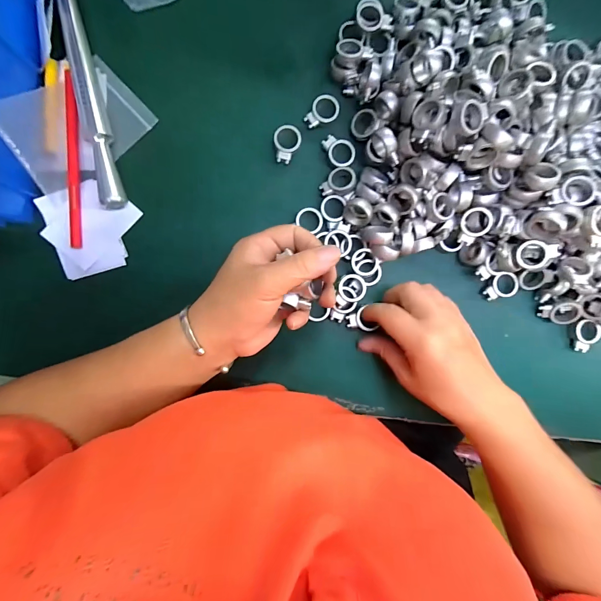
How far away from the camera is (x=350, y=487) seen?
0.192m

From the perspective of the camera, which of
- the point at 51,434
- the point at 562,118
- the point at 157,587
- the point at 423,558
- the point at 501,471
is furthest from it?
the point at 562,118

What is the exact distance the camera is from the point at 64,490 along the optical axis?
14.5 centimetres

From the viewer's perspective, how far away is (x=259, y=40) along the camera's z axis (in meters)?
0.298

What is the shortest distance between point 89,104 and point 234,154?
128mm

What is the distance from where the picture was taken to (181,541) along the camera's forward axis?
13.1 cm

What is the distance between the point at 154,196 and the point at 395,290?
0.239 metres

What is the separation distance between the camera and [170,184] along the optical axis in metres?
0.304

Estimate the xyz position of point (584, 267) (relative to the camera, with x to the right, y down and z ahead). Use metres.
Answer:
(0.267, -0.031, 0.305)

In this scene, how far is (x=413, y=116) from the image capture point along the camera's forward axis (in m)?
0.277

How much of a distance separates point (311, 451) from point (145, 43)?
0.376 m

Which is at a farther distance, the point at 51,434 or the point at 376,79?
the point at 376,79

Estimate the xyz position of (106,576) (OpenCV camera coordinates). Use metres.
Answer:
(-0.066, 0.094, 0.111)

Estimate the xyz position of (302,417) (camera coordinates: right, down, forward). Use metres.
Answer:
(0.002, 0.085, 0.236)

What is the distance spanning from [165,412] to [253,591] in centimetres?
11.2

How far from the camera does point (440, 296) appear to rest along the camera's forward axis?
0.943 ft

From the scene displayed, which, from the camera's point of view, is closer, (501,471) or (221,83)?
(501,471)

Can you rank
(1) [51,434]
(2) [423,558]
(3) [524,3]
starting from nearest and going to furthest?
(2) [423,558] < (1) [51,434] < (3) [524,3]

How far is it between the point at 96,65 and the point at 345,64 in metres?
0.227

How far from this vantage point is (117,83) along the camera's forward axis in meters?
0.297

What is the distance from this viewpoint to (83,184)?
294 mm

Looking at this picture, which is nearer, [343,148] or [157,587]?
[157,587]

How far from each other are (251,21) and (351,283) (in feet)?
0.841
